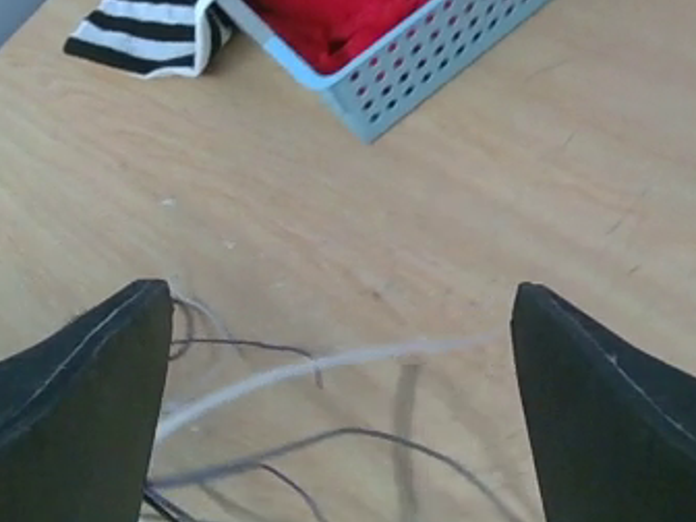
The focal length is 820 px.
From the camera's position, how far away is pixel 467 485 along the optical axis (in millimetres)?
435

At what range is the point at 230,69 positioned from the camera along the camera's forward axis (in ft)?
2.070

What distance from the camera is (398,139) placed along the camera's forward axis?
548 millimetres

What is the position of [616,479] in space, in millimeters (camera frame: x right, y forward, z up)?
(31, 94, -25)

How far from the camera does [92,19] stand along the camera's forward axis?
686 millimetres

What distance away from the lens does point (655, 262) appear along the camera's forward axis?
454 mm

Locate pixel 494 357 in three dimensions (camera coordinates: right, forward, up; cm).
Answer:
(8.2, 46.1, -5.4)

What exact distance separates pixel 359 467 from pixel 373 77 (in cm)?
23.3

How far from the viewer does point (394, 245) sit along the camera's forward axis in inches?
20.21

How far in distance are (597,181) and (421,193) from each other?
0.110 m

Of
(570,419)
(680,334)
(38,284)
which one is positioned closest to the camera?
(570,419)

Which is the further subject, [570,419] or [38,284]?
[38,284]

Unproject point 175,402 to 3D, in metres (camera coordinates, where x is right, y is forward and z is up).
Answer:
(-0.107, 0.514, -0.087)

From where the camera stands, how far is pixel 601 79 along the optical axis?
0.518 metres

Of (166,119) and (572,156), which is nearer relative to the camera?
(572,156)

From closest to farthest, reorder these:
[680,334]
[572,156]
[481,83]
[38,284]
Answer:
1. [680,334]
2. [572,156]
3. [481,83]
4. [38,284]

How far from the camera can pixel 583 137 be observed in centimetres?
50.4

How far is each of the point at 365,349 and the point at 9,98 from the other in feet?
1.376

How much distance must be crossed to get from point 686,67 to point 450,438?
275 mm

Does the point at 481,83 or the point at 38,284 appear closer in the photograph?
the point at 481,83

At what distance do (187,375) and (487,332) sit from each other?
19.1 cm

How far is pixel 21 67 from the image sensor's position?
0.717 metres

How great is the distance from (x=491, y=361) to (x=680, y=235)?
0.422 ft
